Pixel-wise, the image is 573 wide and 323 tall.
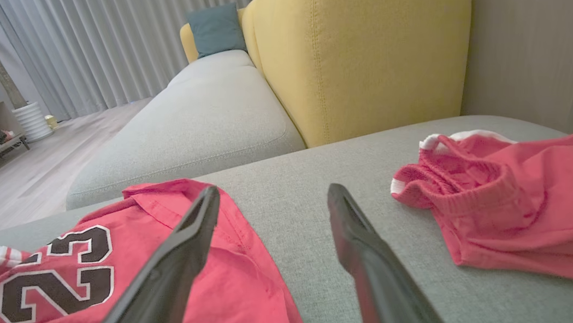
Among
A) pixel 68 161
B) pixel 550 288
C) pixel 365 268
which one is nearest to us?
pixel 365 268

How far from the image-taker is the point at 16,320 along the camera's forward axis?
0.18 m

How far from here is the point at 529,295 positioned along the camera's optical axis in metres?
0.17

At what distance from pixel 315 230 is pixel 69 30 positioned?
4063mm

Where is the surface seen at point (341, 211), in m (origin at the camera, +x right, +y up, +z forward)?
(0.019, -0.017, 0.093)

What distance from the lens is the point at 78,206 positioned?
21.11 inches

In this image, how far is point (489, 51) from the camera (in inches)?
18.96

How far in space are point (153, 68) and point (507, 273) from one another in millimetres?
3842

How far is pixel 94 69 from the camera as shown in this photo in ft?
10.46

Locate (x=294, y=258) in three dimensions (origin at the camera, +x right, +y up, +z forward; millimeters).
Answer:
(7, -80, 219)

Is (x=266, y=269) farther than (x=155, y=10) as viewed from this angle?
No

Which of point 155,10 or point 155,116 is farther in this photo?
point 155,10

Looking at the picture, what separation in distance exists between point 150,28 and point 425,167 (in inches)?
146.89

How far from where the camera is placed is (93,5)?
292.0 centimetres

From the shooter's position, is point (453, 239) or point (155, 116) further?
point (155, 116)

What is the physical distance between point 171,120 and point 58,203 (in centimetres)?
106.1

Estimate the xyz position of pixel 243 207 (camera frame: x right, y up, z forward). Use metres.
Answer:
(-0.048, -0.051, 0.295)

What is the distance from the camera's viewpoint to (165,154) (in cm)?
57.7

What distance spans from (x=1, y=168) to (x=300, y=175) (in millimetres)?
3017

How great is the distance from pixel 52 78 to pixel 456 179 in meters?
4.34

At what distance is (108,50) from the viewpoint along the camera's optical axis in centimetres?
313.8

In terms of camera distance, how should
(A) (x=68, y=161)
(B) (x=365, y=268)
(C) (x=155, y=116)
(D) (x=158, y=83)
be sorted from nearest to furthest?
(B) (x=365, y=268)
(C) (x=155, y=116)
(A) (x=68, y=161)
(D) (x=158, y=83)

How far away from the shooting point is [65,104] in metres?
3.29
